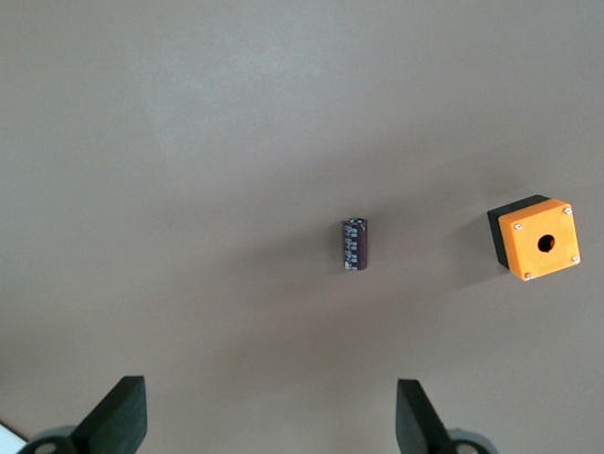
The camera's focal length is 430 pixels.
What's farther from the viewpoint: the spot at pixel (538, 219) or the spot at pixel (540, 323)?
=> the spot at pixel (540, 323)
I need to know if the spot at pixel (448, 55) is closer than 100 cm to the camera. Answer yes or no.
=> yes
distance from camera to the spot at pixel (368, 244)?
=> roughly 55.7 cm
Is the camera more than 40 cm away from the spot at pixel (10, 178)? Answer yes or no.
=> yes
